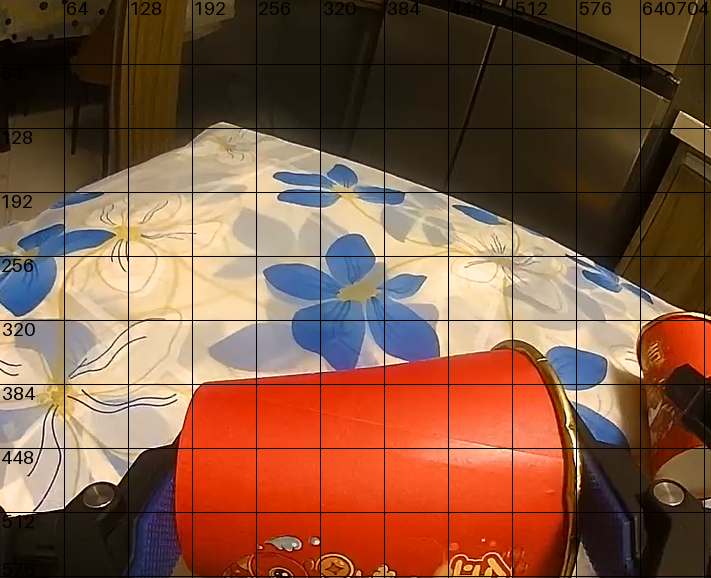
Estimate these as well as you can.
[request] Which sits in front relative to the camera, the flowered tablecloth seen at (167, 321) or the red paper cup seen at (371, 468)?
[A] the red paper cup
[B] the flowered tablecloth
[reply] A
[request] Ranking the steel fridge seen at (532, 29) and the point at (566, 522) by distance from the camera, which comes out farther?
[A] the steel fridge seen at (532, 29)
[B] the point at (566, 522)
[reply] A
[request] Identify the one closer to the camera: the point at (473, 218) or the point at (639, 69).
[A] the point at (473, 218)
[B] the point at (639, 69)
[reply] A
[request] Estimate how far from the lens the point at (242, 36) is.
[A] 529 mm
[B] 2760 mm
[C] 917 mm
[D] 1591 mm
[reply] C
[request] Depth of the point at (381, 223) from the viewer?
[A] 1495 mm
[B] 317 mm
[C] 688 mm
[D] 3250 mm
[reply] B
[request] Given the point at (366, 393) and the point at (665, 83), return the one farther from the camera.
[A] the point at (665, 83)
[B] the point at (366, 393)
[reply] A
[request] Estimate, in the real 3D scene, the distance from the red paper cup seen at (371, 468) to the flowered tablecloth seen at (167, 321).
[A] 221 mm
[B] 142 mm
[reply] B
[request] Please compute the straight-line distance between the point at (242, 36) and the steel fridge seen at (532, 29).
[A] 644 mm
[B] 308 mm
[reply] A
